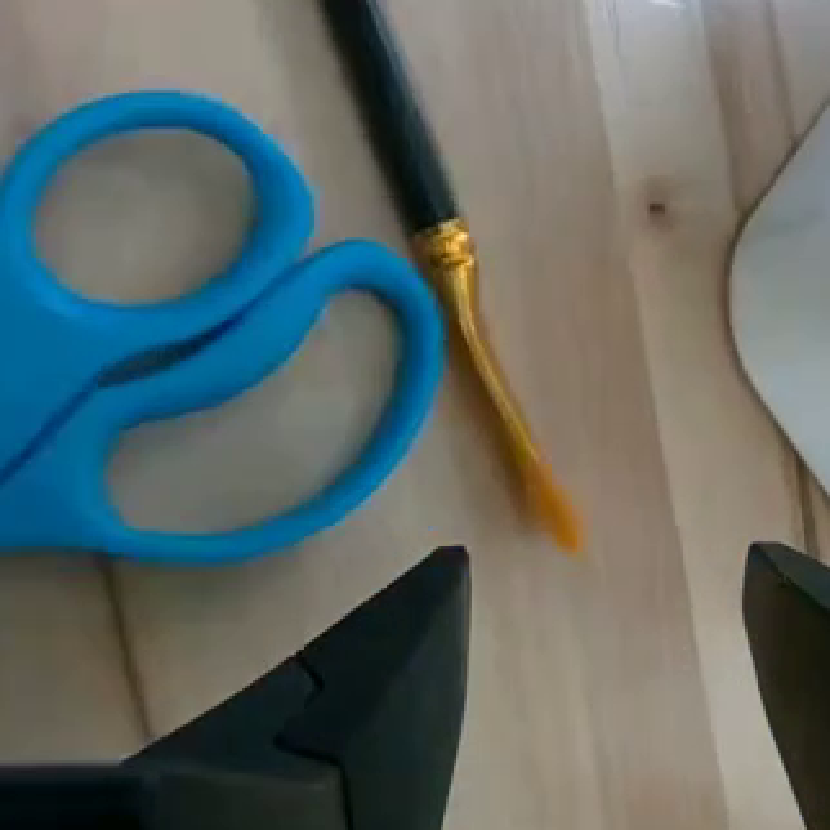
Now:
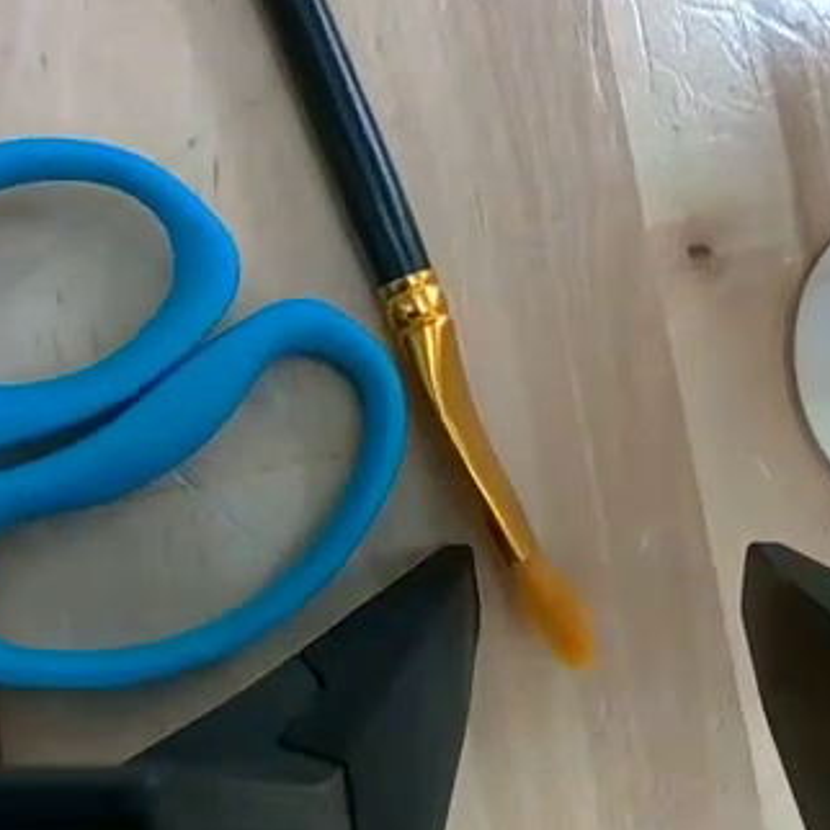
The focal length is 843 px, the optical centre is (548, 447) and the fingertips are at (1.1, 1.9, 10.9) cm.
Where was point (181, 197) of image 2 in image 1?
[263, 145]
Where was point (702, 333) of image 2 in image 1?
[659, 277]
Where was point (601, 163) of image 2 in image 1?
[582, 129]
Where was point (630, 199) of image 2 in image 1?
[603, 160]
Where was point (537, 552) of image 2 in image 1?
[543, 462]
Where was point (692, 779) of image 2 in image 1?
[651, 644]
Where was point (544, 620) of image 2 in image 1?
[547, 522]
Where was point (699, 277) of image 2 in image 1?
[656, 229]
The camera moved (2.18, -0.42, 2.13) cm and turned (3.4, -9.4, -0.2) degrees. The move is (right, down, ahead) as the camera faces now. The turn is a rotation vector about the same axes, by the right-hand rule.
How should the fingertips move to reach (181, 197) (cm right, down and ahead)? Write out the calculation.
In image 1: (263, 145)
Lens distortion: small
Without the rotation = (263, 145) rotated by (-3.4, 9.4, 0.2) degrees = (415, 210)
Shift in x = 415 - 181 = 234 px
Pixels from centre = 415 - 548 = -133 px
Depth = (focal length * move right - pixels from centre * move ahead) / shift = (843 * 2.18 - (-133) * 2.13) / 234 = (1837.74 - (-283.29)) / 234 = 2121.03 / 234 = 9.1 cm
Right of the camera = (x - centre x) * depth / focal length = (181 - 548) * 9.1 / 843 = -4.0 cm
Down from the camera = (y - centre y) * depth / focal length = (197 - 447) * 9.1 / 843 = -2.7 cm
From the fingertips = (right, down, depth) - fingertips = (-4.0, -2.7, 9.1) - (1.1, 1.9, 10.9) = (-5.1, -4.6, -1.8) cm
Is that point where the fingertips would close? no
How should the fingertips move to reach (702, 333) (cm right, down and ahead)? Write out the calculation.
In image 1: (659, 277)
Lens distortion: small
Without the rotation = (659, 277) rotated by (-3.4, 9.4, 0.2) degrees = (803, 324)
Shift in x = 803 - 702 = 101 px
Pixels from centre = 803 - 548 = 255 px
Depth = (focal length * move right - pixels from centre * move ahead) / shift = (843 * 2.18 - 255 * 2.13) / 101 = (1837.74 - 543.15) / 101 = 1294.59 / 101 = 12.8 cm
Right of the camera = (x - centre x) * depth / focal length = (702 - 548) * 12.8 / 843 = 2.3 cm
Down from the camera = (y - centre y) * depth / focal length = (333 - 447) * 12.8 / 843 = -1.7 cm
From the fingertips = (right, down, depth) - fingertips = (2.3, -1.7, 12.8) - (1.1, 1.9, 10.9) = (1.2, -3.6, 1.9) cm
Is that point where the fingertips would close? no
